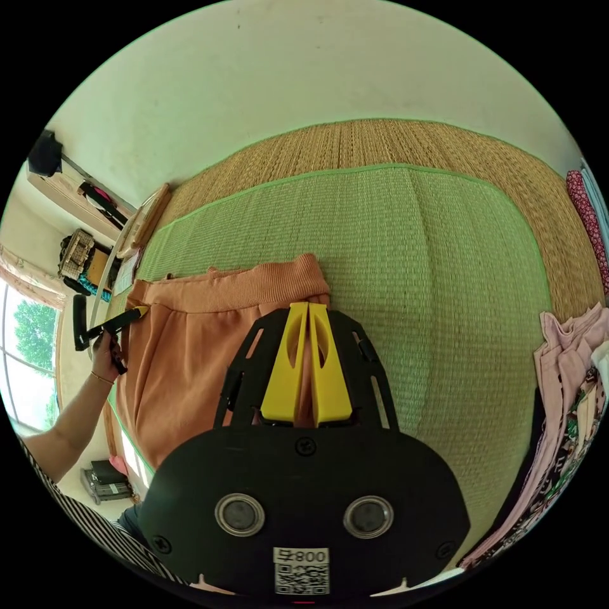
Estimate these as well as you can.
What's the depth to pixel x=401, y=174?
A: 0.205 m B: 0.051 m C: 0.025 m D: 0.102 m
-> A
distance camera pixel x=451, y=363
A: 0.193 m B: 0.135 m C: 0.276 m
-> B
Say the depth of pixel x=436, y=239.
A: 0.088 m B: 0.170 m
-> B
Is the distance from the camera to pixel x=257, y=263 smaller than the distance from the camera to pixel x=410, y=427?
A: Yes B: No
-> B
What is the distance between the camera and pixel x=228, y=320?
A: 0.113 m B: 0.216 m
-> B
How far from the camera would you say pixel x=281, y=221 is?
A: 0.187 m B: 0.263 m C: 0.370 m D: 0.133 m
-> B
